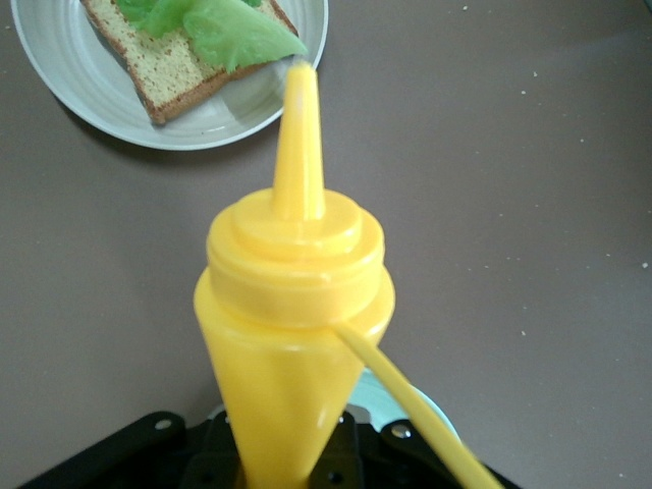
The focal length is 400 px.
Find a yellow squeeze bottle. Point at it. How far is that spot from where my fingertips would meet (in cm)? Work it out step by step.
Where the fingertips would meet: pixel (302, 389), depth ≈ 16.4 cm
Yellow squeeze bottle: pixel (295, 270), depth ≈ 7.4 cm
Forward = object depth - fingertip depth = 7.4 - 16.4 = -9.0 cm
Right of the fingertips ≈ 0.5 cm
Down from the fingertips ≈ -5.5 cm
Total distance = √(forward² + right² + down²) = √((-9.0)² + 0.5² + (-5.5)²) = 10.6 cm
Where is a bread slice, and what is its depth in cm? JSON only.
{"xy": [173, 80], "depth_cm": 26.1}
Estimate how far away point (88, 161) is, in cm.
27.4
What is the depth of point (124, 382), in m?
0.274
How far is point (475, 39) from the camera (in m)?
0.316
